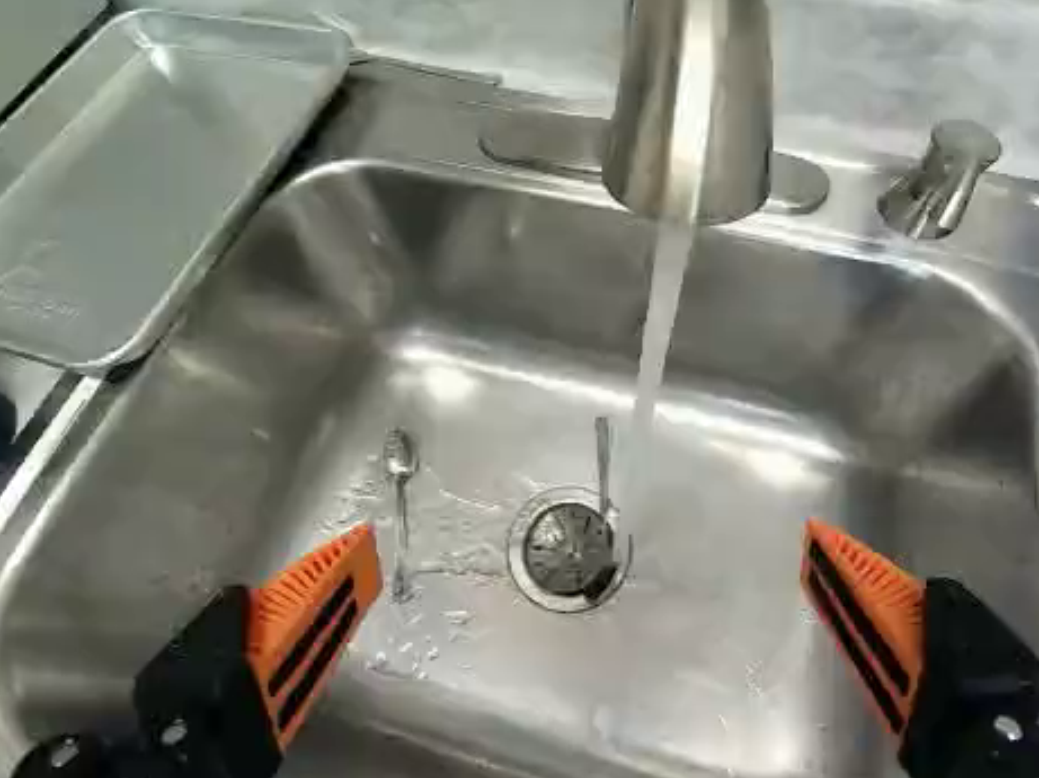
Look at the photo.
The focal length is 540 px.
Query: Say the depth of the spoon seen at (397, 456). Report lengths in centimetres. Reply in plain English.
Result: Close to 51.4 cm.
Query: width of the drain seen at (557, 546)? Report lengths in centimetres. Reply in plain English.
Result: About 9.6 cm across.
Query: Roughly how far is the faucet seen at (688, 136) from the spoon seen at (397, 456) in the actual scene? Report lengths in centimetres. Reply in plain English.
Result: I'd say 43.7 cm.
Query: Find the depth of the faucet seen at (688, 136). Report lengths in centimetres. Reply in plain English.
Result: Close to 15.0 cm.
